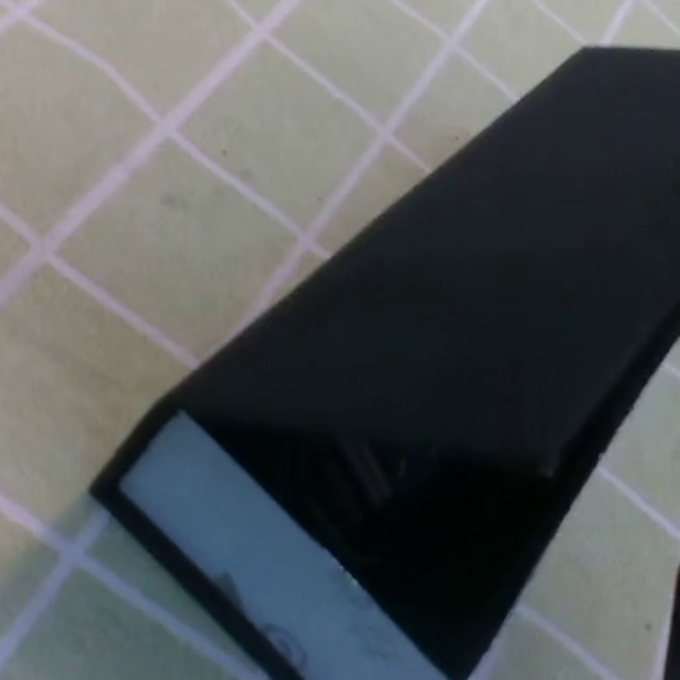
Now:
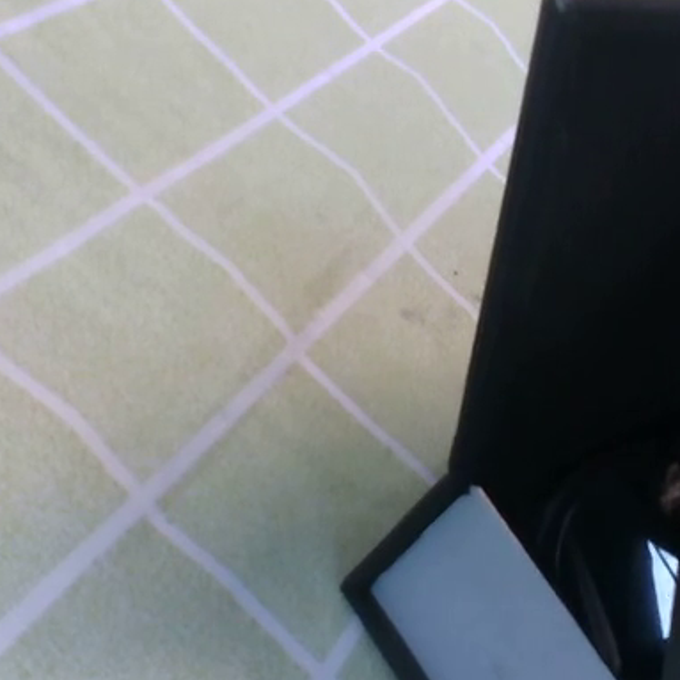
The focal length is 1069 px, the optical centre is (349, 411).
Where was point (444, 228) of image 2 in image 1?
[212, 108]
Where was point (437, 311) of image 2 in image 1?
[203, 193]
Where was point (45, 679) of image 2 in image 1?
out of view
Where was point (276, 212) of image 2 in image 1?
[18, 116]
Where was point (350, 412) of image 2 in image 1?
[103, 305]
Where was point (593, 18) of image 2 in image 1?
moved
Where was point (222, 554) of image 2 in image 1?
out of view
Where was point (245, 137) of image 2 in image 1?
out of view
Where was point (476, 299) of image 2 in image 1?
[247, 175]
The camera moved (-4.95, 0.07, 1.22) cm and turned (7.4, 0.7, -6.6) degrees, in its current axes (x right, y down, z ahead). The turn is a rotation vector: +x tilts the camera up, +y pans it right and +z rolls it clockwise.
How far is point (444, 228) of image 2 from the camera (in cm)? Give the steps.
Same point in image 1: (212, 108)
Lens distortion: small
Corrected for the turn = (212, 108) rotated by (-7.4, -0.7, 6.6) degrees = (230, 238)
Parallax in x = 230 - 444 = -214 px
Pixels from centre = 230 - 349 = -119 px
Depth = (focal length * move right - pixels from centre * move ahead) / parallax = (1069 * (-4.95) - (-119) * 1.22) / (-214) = (-5291.55 - (-145.18)) / (-214) = -5146.37 / (-214) = 24.0 cm
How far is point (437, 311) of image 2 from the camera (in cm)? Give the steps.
Same point in image 1: (203, 193)
Lens distortion: small
Corrected for the turn = (203, 193) rotated by (-7.4, -0.7, 6.6) degrees = (210, 318)
Parallax in x = 210 - 437 = -227 px
Pixels from centre = 210 - 349 = -139 px
Depth = (focal length * move right - pixels from centre * move ahead) / parallax = (1069 * (-4.95) - (-139) * 1.22) / (-227) = (-5291.55 - (-169.58)) / (-227) = -5121.97 / (-227) = 22.6 cm
